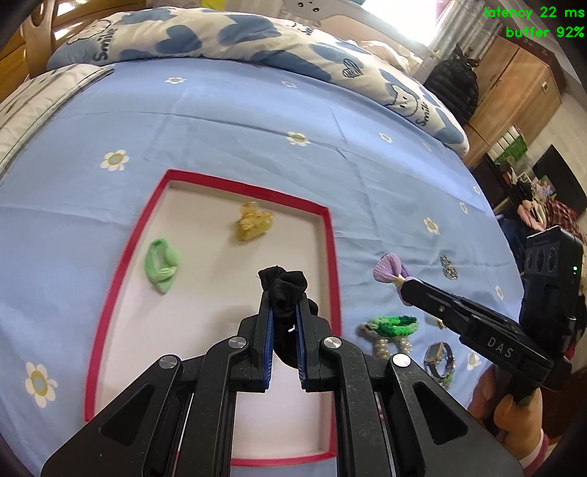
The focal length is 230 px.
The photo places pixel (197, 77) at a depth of 0.434 m.
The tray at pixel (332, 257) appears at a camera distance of 0.250 m.
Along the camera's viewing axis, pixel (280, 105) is 0.453 m out.
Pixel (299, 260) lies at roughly 0.262 m from the camera.
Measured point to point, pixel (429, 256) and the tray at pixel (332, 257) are 0.241 m apart.
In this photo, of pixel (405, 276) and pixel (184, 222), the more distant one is pixel (184, 222).
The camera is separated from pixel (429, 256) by 0.356 m.
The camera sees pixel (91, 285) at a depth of 0.162 m.
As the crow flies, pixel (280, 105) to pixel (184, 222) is 0.374 m.
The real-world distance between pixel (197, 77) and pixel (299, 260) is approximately 0.525 m.
